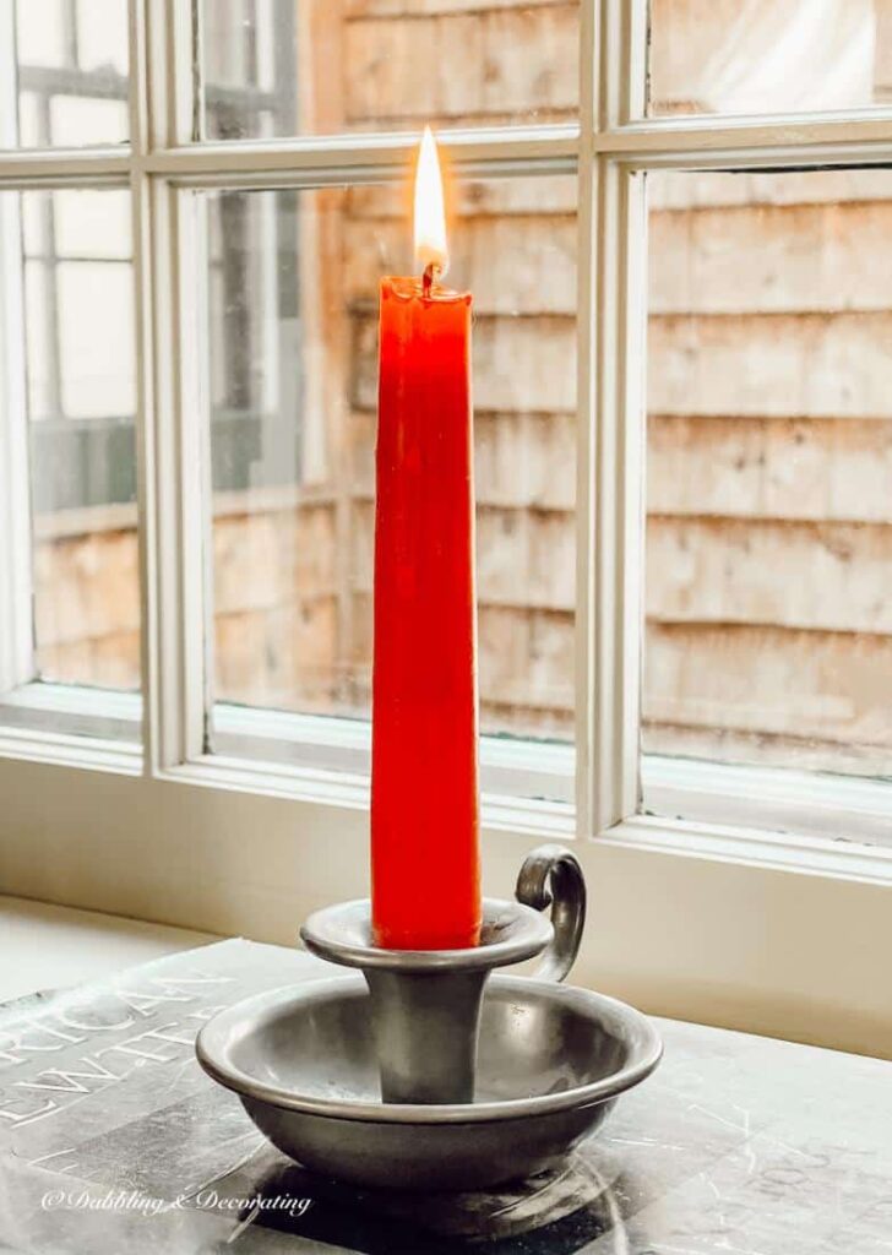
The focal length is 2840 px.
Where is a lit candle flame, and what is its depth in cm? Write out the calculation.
Position in the image: (429, 210)
Edges: (425, 126), (433, 272)
Span in the image = √((433 - 425)² + (272 - 126)²) = 146 px
Actual span ≈ 3.6 cm
Depth = focal length · actual span / span in the image = 2840 · 3.6 / 146 = 70.0 cm
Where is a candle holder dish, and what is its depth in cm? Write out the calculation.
Position in the image: (436, 1049)
Edges: (215, 1080), (636, 1011)
Span in the image = √((636 - 215)² + (1080 - 1011)²) = 427 px
Actual span ≈ 10.7 cm
Depth = focal length · actual span / span in the image = 2840 · 10.7 / 427 = 71.2 cm
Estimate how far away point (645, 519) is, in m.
0.982
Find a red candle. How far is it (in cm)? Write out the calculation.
Position in the image: (422, 610)
Edges: (422, 949), (428, 134)
Span in the image = √((428 - 422)² + (949 - 134)²) = 815 px
Actual span ≈ 19.9 cm
Depth = focal length · actual span / span in the image = 2840 · 19.9 / 815 = 69.3 cm
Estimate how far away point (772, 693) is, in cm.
96.6
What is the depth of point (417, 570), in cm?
69.0
